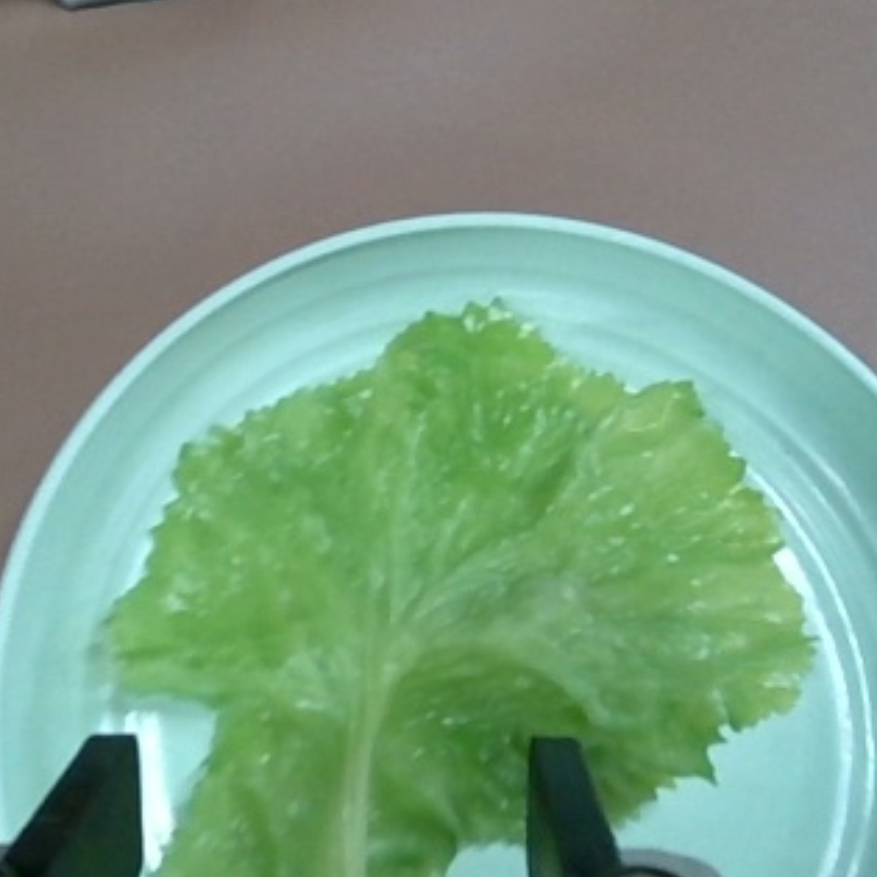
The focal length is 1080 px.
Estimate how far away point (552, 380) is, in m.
0.23
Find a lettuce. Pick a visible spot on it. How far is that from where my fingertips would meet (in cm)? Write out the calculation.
Where the fingertips would meet: pixel (330, 829), depth ≈ 16.4 cm
Lettuce: pixel (460, 549), depth ≈ 21.0 cm
Ahead = object depth − fingertip depth = 21.0 − 16.4 = 4.6 cm
Right of the fingertips ≈ 2.2 cm
Down from the fingertips ≈ -3.7 cm
Total distance = √(ahead² + right² + down²) = √(4.6² + 2.2² + (-3.7)²) = 6.3 cm
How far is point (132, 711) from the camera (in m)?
0.20
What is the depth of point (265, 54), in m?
0.28
